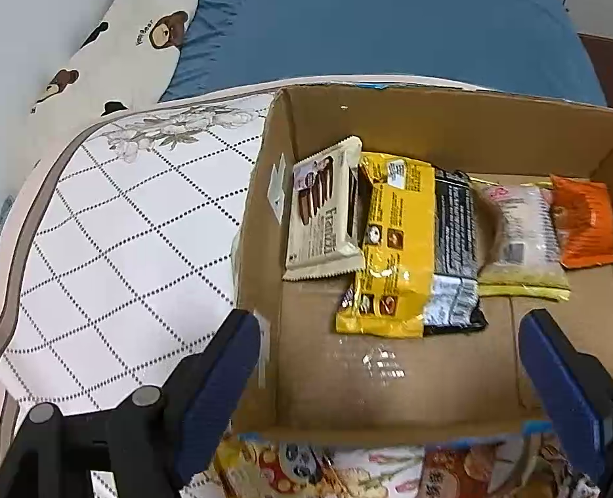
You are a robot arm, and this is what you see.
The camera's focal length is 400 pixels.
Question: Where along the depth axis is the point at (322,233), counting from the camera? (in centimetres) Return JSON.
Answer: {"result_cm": 32.8}

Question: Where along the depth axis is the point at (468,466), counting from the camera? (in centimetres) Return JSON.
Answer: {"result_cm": 28.9}

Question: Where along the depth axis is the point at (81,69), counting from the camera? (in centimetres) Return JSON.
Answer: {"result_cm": 96.4}

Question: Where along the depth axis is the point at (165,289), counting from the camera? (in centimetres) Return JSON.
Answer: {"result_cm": 35.8}

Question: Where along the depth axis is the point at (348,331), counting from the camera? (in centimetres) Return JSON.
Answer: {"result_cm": 31.4}

